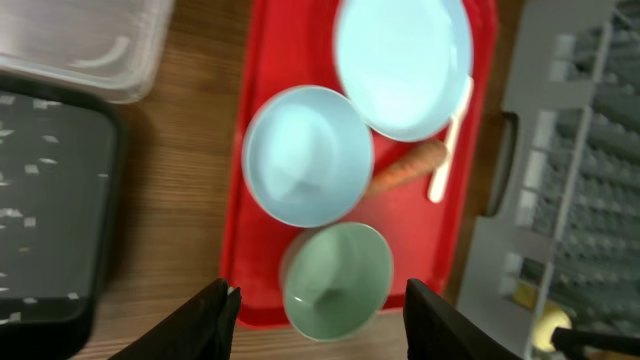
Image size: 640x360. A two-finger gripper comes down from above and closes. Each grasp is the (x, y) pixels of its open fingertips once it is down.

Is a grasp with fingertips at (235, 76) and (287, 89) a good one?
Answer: No

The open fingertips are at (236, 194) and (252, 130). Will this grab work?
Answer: No

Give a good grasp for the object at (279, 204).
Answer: [[292, 127], [317, 70]]

